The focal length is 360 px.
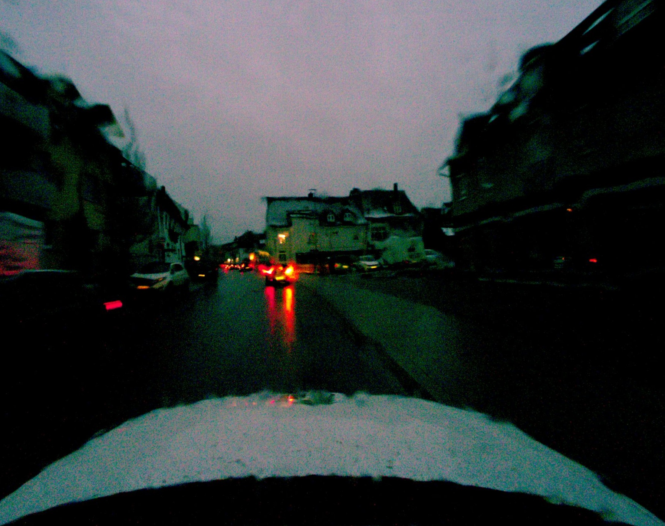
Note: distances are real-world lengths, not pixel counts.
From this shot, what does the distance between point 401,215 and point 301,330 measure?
56.0 metres

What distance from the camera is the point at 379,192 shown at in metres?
66.3

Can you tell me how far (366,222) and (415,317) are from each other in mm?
50336

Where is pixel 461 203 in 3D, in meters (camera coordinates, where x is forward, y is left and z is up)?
(22.22, -7.64, 3.48)

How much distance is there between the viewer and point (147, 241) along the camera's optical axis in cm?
2860

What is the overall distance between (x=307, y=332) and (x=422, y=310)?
3.68 meters

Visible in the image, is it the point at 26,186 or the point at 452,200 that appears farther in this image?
the point at 452,200

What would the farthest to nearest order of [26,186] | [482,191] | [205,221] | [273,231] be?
[273,231] → [205,221] → [482,191] → [26,186]

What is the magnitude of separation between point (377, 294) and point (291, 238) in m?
42.1

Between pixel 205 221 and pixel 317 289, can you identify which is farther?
pixel 205 221

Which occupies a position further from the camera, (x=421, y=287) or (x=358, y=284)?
(x=358, y=284)

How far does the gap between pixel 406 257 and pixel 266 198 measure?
32.9 m

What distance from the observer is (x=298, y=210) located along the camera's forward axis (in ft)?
191

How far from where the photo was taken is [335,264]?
33928 mm

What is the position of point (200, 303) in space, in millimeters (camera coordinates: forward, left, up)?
(31076, 11720, -3564)

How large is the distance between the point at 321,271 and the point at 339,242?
23.0 meters

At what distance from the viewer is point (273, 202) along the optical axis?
192 feet

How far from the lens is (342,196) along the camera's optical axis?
6193cm

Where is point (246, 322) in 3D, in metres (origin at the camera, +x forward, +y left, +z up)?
(8.98, 2.18, -1.49)

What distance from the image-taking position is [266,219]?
2448 inches

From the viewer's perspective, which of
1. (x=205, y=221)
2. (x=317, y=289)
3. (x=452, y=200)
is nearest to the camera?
(x=317, y=289)

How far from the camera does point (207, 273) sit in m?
31.4

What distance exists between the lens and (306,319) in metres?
9.39
